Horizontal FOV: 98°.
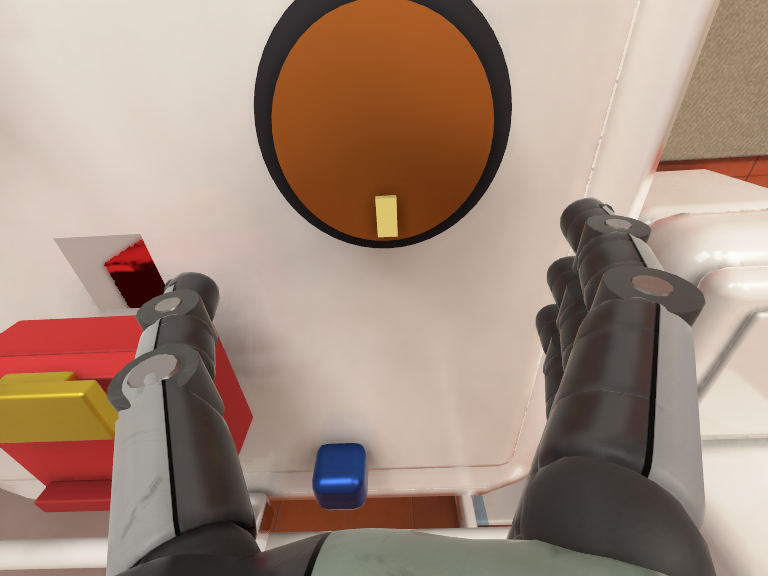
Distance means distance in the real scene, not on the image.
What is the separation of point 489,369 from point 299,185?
0.26 meters

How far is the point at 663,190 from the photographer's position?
910 mm

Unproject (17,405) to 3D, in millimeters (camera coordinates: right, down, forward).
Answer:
(-168, 54, 154)

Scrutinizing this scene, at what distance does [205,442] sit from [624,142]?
29.7 centimetres

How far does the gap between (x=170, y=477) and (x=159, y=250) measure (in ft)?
0.81

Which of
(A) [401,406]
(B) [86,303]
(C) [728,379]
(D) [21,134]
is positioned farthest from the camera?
(C) [728,379]

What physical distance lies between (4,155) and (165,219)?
0.10 meters

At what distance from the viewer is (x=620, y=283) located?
71 millimetres

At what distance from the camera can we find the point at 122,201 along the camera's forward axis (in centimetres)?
23.8

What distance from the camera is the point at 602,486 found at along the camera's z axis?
3.8 centimetres

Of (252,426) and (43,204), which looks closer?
(43,204)

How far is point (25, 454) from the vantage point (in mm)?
231

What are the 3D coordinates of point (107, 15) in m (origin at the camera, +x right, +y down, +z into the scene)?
(-0.150, -0.148, 0.182)

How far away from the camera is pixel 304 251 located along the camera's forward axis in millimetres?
259

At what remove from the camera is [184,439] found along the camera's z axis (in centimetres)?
6.9

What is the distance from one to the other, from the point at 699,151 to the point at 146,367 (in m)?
1.50

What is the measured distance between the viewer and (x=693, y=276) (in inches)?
26.28

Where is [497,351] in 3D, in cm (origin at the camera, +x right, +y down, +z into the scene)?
(10.7, 6.0, 31.7)

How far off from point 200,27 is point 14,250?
229mm

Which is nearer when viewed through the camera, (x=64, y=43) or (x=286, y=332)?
(x=64, y=43)

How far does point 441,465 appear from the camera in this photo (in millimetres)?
425

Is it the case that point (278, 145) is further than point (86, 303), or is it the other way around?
point (86, 303)

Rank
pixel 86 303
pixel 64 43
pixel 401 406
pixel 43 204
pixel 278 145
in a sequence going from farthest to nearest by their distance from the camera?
pixel 401 406
pixel 86 303
pixel 43 204
pixel 64 43
pixel 278 145
